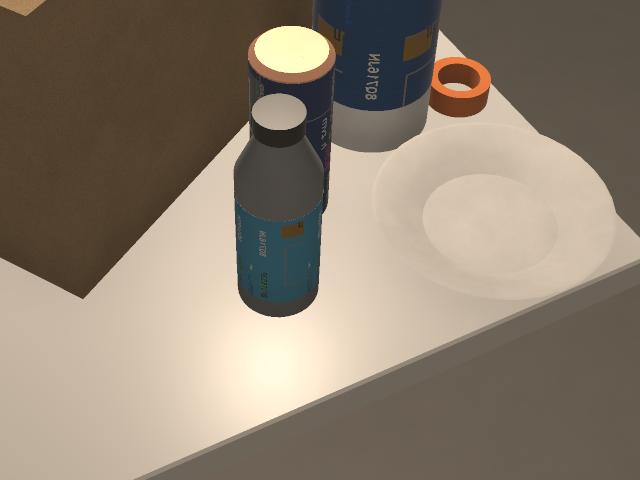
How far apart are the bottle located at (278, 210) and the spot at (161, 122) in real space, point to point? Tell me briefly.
Roughly 12.3 centimeters.

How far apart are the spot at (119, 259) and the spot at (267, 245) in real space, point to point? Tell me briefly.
Roughly 12.7 centimeters.

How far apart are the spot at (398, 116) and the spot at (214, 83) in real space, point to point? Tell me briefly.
Roughly 13.2 centimeters.

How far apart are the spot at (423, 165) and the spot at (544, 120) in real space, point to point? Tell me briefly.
Roughly 103.2 centimeters.

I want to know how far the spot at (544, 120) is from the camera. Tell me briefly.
The spot at (544, 120) sits about 176.3 centimeters away.

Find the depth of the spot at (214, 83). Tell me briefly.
It's 75.0 centimeters away.

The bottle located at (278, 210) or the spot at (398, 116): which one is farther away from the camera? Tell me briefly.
Probably the spot at (398, 116).

